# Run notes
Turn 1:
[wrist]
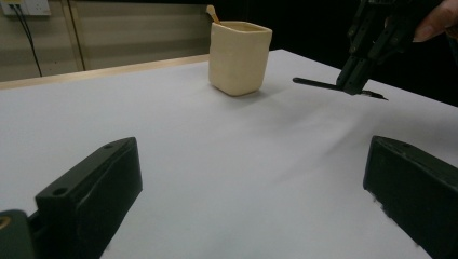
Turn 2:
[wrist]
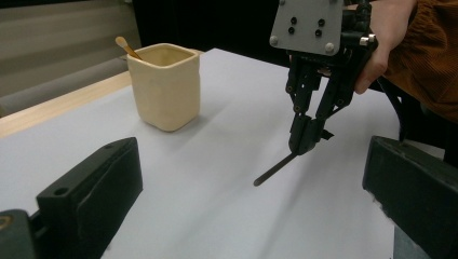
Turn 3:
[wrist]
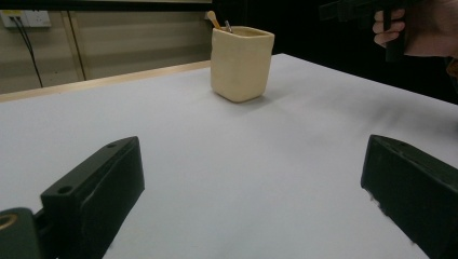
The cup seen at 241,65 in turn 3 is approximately 9.8 centimetres in width.
